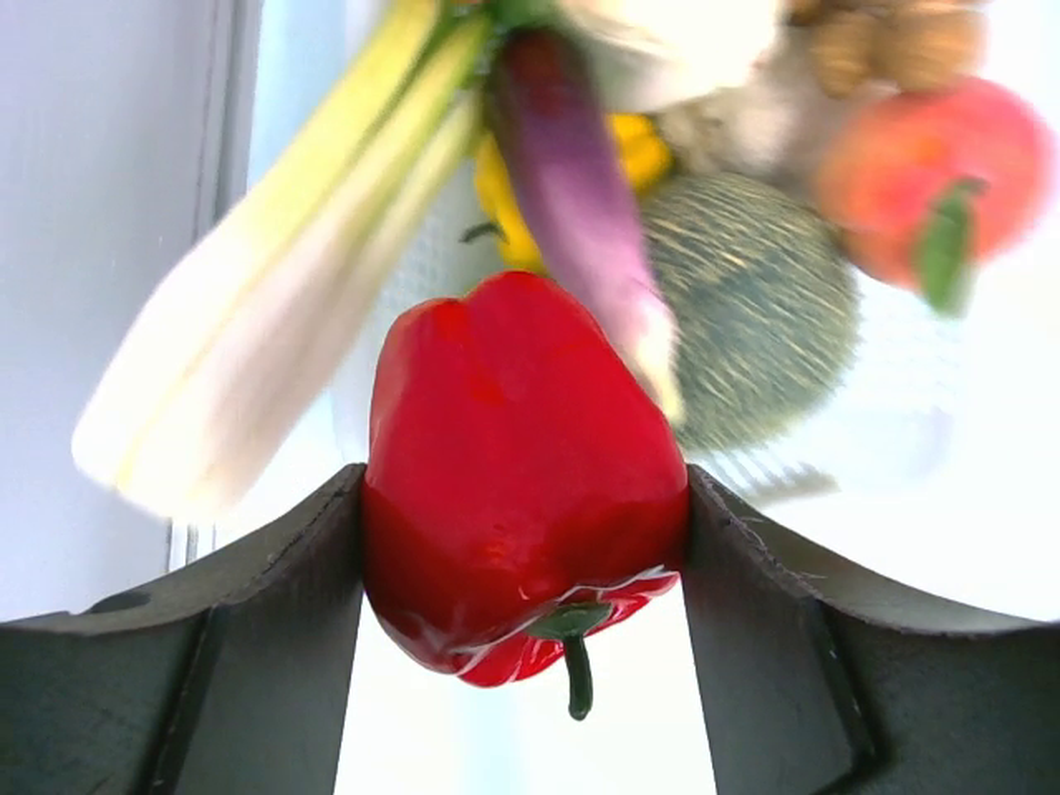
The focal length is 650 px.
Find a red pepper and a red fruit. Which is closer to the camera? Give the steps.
Red pepper: pixel (524, 497), depth ≈ 11.4 cm
Red fruit: pixel (911, 144), depth ≈ 21.0 cm
Compare the depths: 11.4 < 21.0
Answer: red pepper
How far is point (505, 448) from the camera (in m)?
0.12
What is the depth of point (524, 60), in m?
0.25
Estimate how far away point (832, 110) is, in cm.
24.0
